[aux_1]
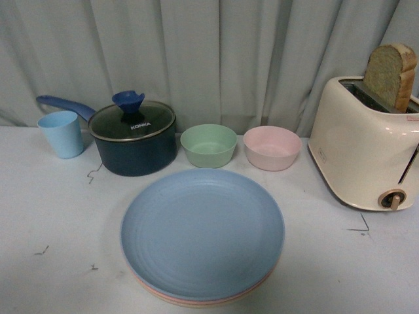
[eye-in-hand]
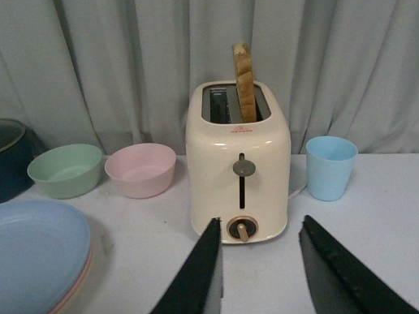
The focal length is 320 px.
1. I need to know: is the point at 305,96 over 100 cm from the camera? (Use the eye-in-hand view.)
no
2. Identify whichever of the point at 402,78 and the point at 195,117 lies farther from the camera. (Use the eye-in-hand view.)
the point at 402,78
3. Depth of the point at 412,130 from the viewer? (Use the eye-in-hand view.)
Estimated at 57.1 cm.
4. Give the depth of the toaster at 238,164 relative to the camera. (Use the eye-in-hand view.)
It's about 34.2 cm away.
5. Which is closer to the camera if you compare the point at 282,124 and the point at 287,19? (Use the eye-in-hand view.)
the point at 282,124
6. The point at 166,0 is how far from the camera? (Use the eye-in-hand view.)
It's about 45.7 cm away.
